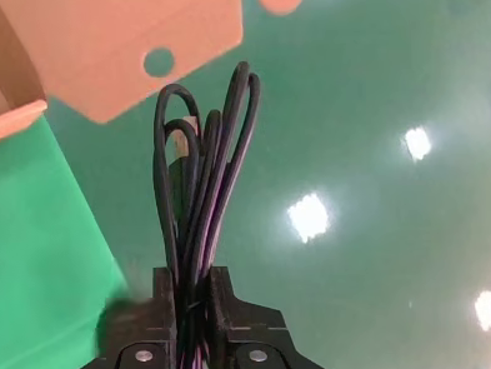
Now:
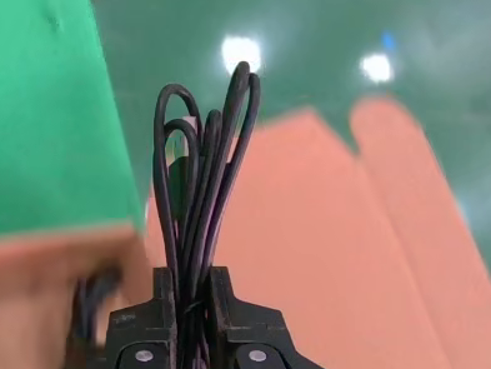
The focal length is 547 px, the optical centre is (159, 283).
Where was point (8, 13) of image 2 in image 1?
out of view
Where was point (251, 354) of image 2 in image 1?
on the gripper
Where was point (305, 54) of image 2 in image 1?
out of view
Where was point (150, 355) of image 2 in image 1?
on the gripper
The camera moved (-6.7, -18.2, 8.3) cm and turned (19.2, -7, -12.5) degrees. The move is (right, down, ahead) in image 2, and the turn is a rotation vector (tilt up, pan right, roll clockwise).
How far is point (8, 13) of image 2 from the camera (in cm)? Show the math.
Same point in image 1: out of view, so can't triangulate
Depth by eye: about 51.7 cm
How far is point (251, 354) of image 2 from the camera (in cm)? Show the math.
Same point in image 1: it moves with the camera, so can't triangulate
Depth by eye: about 11.4 cm
